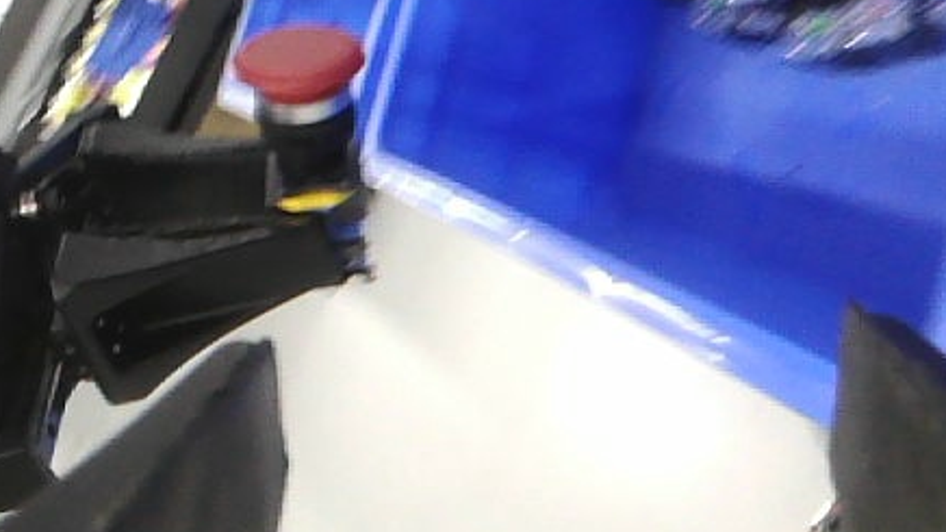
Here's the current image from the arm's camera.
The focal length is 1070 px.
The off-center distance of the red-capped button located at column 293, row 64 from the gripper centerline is 7.4 centimeters left.
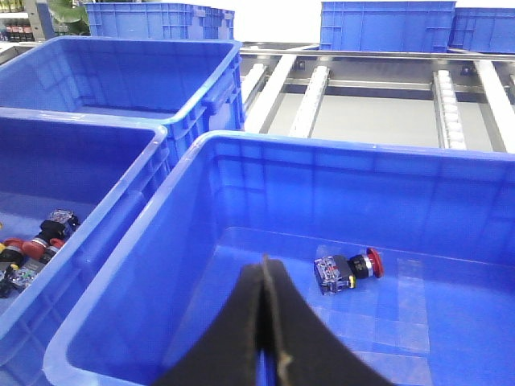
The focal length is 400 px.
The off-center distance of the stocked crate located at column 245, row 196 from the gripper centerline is 1.9 centimeters left.
